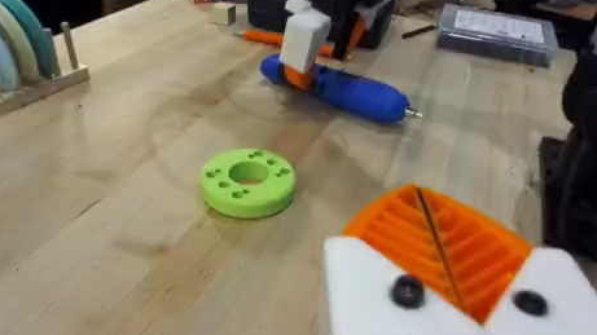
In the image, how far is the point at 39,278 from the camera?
13.68 inches

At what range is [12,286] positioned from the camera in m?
0.340

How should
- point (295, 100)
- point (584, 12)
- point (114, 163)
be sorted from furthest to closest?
point (584, 12)
point (295, 100)
point (114, 163)

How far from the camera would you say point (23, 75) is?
0.539 m

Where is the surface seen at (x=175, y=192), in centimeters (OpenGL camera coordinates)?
(-11.5, -2.3, -44.1)

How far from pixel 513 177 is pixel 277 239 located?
27.7cm

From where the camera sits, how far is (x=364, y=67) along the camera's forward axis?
72.3 centimetres

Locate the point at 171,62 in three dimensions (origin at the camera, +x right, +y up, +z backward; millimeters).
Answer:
(-181, 150, -680)

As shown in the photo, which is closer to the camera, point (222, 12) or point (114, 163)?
point (114, 163)

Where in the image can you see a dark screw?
(407, 289)

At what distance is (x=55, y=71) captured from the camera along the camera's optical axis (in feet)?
1.885

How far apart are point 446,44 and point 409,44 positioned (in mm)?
61

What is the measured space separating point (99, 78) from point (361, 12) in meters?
0.348

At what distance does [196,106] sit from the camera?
57.8 cm

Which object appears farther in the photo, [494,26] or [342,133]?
[494,26]

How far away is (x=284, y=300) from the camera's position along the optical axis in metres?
0.348

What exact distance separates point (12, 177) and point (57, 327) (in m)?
0.191

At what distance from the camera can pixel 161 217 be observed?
411 millimetres
